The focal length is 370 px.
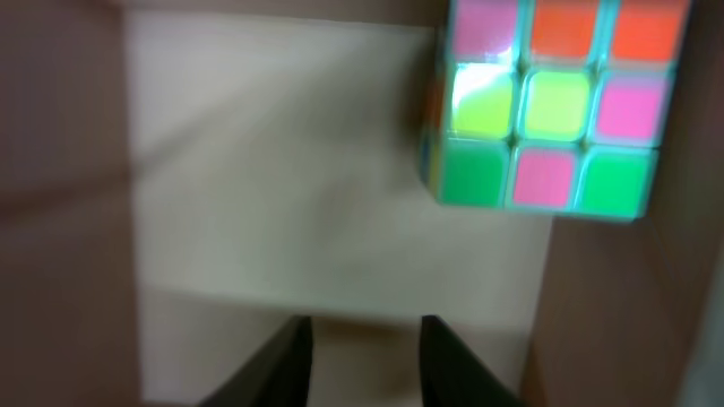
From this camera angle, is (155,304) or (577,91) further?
(155,304)

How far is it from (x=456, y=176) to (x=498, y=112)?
2.0 centimetres

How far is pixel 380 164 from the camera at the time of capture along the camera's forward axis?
157 millimetres

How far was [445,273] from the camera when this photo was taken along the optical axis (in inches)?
6.47

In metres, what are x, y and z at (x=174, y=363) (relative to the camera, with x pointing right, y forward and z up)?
(-0.092, 0.183, -0.081)

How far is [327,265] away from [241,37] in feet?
0.340

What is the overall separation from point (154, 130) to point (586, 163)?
0.165 meters

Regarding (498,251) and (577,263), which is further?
(498,251)

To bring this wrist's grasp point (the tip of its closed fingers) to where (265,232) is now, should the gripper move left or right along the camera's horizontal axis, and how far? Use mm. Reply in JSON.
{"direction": "left", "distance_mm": 42}

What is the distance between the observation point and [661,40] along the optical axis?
0.090 metres

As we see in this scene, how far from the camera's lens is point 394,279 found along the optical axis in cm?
16.6

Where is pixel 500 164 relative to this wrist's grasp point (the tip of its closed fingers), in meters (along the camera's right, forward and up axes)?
(0.038, 0.004, 0.045)

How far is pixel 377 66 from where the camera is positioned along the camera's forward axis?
150 mm

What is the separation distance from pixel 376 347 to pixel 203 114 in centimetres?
13.2

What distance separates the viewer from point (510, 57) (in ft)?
0.305

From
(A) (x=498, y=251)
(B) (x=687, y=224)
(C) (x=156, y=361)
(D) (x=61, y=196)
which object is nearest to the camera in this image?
(B) (x=687, y=224)

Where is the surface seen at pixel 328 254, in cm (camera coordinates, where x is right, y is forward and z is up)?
(-1.4, 16.6, -2.4)

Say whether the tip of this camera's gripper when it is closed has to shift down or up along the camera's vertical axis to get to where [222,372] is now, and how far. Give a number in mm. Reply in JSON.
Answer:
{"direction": "down", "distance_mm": 50}

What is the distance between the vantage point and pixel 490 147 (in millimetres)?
98

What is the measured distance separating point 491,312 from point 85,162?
0.591ft

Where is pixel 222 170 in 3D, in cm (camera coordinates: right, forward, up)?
(-6.0, 16.2, 1.4)

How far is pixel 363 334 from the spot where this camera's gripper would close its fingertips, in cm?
8.2

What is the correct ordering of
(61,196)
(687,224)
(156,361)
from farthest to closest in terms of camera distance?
(156,361) → (61,196) → (687,224)

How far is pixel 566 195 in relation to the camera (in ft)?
0.324

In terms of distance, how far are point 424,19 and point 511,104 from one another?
66 millimetres

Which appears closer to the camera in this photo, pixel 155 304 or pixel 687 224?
pixel 687 224

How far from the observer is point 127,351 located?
17.2 centimetres
